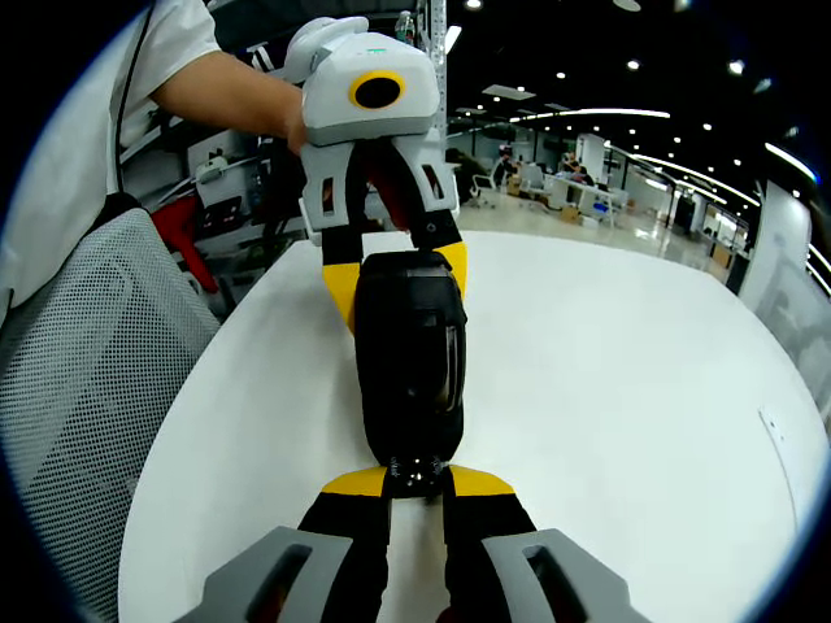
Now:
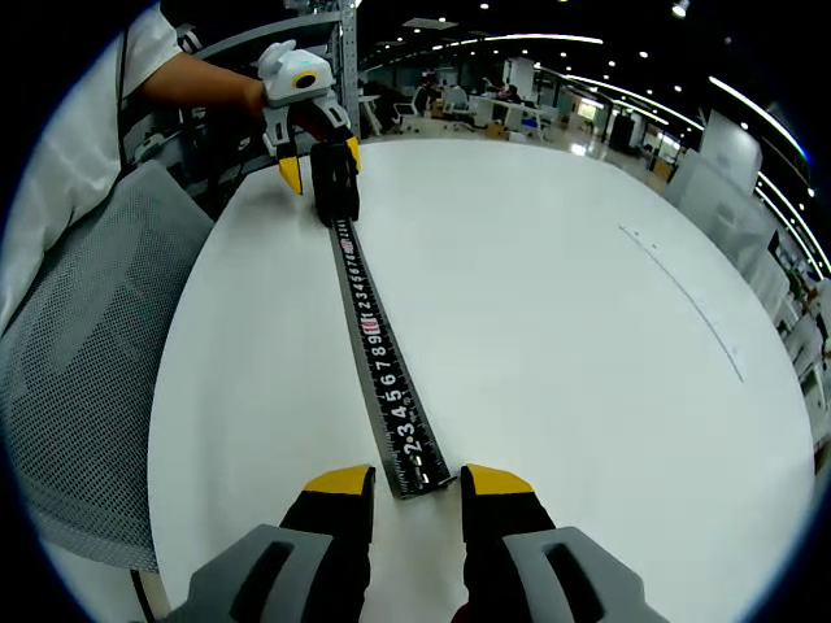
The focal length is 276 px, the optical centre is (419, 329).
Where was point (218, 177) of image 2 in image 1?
[276, 225]
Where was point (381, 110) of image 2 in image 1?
[459, 181]
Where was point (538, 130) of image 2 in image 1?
[609, 215]
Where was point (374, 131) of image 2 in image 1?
hidden
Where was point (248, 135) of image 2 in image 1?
hidden
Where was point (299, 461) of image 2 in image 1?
out of view
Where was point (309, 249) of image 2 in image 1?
hidden
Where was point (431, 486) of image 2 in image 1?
moved
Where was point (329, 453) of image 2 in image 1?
out of view
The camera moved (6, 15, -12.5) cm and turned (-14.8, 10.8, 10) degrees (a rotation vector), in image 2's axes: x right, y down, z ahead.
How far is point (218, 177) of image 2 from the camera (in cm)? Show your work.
In image 1: (276, 225)
Lens distortion: too large to triangulate
Estimated depth ≈ 82.0 cm
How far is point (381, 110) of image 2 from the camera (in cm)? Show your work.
In image 1: (459, 181)
Lens distortion: too large to triangulate
Estimated depth ≈ 330.0 cm
